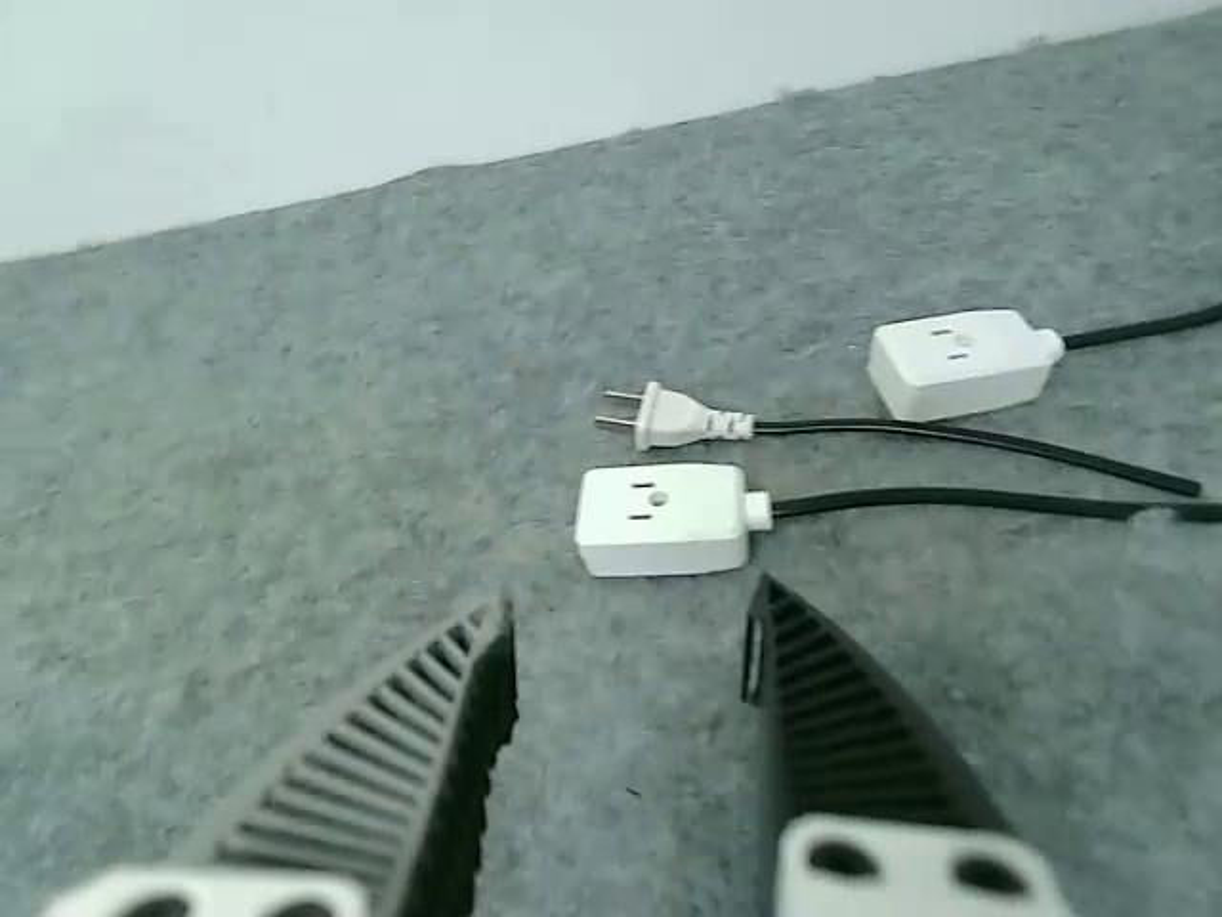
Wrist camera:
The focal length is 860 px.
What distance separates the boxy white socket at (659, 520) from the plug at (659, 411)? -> 5.5 cm
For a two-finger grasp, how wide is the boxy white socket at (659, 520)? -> 3.4 cm
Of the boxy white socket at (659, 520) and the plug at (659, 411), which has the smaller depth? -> The boxy white socket
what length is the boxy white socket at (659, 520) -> 5.9 cm
